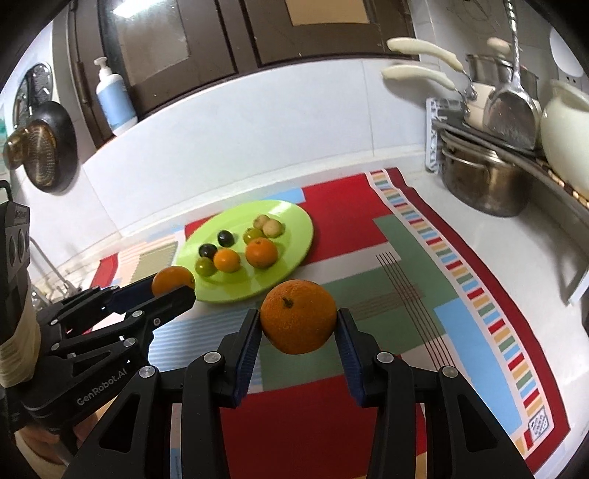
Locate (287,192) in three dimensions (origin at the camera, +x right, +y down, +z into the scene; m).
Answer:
(-0.018, -0.113, 0.409)

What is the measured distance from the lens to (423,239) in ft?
0.918

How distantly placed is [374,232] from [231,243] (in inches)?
8.55

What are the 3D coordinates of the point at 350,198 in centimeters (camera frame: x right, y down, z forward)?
(9.2, -9.6, 37.9)

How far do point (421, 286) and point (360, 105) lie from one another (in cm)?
32.4

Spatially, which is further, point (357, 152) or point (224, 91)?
point (357, 152)

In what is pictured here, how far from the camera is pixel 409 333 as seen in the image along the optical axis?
19.5 cm

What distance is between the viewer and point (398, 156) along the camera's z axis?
397 millimetres

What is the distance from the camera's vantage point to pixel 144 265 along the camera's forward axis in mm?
379

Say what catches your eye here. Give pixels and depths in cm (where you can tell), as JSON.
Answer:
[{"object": "patterned cloth", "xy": [404, 257], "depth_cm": 26.5}, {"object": "steel pot", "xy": [486, 180], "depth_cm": 25.1}, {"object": "stem", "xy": [288, 303], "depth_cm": 10.3}, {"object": "blue soap bottle", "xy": [112, 100]}, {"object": "green plate", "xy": [294, 220], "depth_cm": 34.1}]

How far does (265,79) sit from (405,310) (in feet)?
1.271

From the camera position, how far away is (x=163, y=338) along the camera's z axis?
9.68 inches

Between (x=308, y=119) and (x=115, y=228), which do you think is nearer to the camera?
(x=308, y=119)

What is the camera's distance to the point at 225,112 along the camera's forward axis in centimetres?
31.3

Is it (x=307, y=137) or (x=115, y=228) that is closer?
(x=307, y=137)

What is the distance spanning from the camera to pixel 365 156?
1.325ft

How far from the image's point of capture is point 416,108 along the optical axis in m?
0.341

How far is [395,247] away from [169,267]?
0.856 ft
